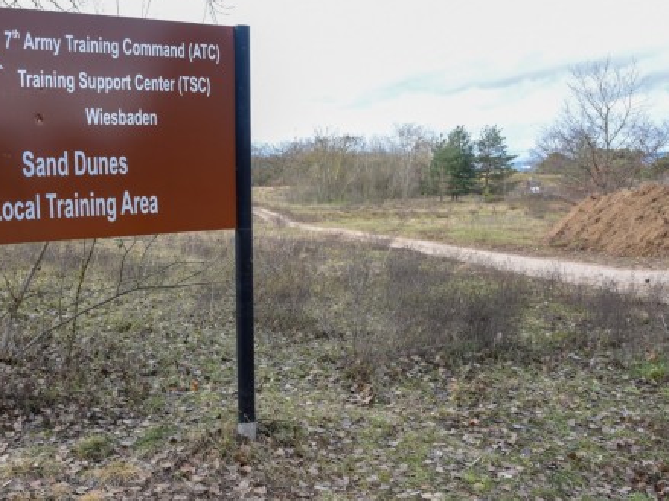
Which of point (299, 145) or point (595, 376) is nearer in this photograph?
point (595, 376)

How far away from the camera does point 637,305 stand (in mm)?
9392

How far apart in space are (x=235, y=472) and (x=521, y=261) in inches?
553

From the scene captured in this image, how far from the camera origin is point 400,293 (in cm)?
954

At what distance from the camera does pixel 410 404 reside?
5.60 m

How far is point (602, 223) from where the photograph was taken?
20152 millimetres

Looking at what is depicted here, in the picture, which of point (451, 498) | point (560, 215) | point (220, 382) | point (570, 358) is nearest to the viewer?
point (451, 498)

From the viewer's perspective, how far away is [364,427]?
16.0 feet

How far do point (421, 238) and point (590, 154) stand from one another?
15561mm

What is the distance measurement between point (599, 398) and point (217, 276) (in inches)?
258

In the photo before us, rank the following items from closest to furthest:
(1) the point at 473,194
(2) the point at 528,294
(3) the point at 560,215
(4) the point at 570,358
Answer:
(4) the point at 570,358 → (2) the point at 528,294 → (3) the point at 560,215 → (1) the point at 473,194

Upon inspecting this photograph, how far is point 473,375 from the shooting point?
6.60 metres

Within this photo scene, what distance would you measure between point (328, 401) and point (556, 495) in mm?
2124

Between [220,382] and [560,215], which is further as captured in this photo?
[560,215]

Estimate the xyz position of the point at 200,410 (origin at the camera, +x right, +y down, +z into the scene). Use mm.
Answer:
(-1146, 1363, 5107)

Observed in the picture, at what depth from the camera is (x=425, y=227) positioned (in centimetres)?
2553

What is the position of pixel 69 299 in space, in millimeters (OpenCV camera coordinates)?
(-4236, 784, 9320)

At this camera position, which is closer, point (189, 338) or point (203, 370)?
point (203, 370)

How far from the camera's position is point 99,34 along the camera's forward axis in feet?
11.0

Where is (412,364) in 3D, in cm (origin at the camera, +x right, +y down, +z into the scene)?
(84, 125, 682)

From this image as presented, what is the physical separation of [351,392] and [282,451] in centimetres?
188

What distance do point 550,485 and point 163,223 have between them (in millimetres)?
3025

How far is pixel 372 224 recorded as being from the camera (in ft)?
91.8
